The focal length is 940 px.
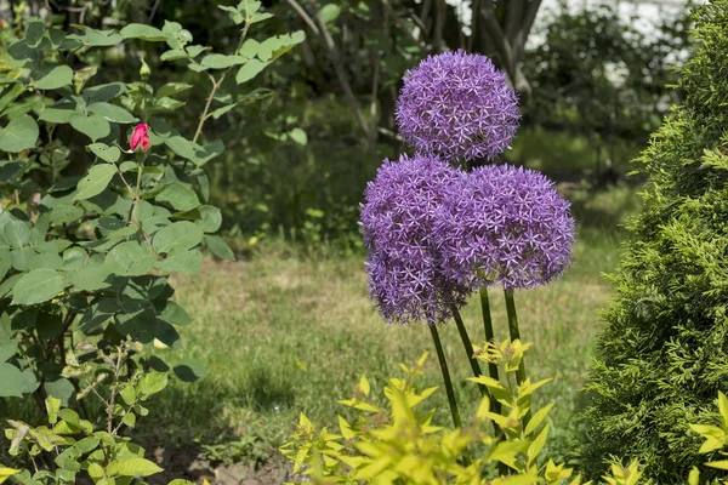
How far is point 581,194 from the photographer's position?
839 cm

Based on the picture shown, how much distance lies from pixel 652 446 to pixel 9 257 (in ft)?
5.75

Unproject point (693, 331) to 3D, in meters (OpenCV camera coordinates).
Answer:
(0.80, 0.22, 2.28)

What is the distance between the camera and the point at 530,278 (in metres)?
2.06

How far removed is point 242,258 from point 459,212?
443 centimetres

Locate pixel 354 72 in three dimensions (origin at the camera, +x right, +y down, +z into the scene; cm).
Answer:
(-7, -124, 680)

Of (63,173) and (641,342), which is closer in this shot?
(641,342)

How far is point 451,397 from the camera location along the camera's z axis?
91.6 inches

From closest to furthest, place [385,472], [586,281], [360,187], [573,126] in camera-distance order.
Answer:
1. [385,472]
2. [586,281]
3. [360,187]
4. [573,126]

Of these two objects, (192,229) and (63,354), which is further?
(63,354)

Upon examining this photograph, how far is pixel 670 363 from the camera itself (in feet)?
7.56

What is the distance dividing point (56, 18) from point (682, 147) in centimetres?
280

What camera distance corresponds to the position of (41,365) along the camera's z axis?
9.05 feet

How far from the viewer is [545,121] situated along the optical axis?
449 inches

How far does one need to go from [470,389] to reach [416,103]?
6.65 ft

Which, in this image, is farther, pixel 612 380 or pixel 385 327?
pixel 385 327

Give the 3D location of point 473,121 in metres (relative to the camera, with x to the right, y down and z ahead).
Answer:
(0.26, -0.29, 2.22)

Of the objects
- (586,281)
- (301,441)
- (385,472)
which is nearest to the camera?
(385,472)

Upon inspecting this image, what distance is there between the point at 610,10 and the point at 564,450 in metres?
6.23

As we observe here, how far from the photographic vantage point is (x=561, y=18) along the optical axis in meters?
9.24

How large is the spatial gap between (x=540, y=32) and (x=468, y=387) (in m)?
6.22

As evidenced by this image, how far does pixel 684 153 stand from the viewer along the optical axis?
243 centimetres

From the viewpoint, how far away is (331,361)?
421 cm
